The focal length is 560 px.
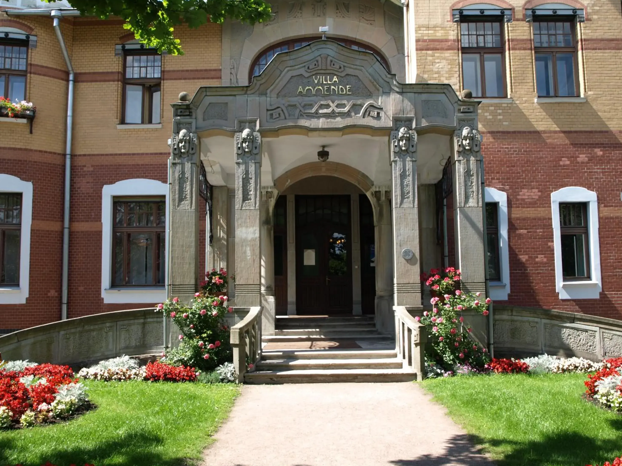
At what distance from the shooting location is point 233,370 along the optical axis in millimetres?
8328

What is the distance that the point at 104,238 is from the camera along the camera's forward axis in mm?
12913

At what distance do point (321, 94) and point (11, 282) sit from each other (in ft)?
27.6

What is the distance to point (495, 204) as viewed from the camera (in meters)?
12.7

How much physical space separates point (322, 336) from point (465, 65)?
7.06 metres

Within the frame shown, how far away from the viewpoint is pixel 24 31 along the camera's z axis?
1306cm

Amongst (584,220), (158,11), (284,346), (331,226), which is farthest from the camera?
(331,226)

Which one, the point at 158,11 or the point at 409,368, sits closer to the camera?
the point at 158,11

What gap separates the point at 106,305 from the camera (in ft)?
42.1

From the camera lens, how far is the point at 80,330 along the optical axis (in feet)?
31.0

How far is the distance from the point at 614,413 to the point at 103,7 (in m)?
6.53

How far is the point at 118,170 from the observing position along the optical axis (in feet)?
43.0

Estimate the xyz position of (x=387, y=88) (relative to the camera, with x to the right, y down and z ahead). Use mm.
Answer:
(1304, -2479, 9572)

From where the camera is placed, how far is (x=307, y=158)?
11956 millimetres

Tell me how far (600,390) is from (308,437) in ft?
11.8

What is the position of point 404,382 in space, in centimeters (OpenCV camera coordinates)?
(139, 222, 831)

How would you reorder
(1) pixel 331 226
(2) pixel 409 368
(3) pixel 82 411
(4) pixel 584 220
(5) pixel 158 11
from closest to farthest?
(5) pixel 158 11 → (3) pixel 82 411 → (2) pixel 409 368 → (4) pixel 584 220 → (1) pixel 331 226

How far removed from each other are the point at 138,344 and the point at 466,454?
645 centimetres

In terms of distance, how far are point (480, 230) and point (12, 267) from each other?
1025 cm

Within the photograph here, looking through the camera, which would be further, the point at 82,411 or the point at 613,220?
the point at 613,220

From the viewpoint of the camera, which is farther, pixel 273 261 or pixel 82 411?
pixel 273 261

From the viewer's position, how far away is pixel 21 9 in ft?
42.6

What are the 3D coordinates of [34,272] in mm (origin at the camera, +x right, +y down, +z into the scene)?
(-6247, 889, 12610)
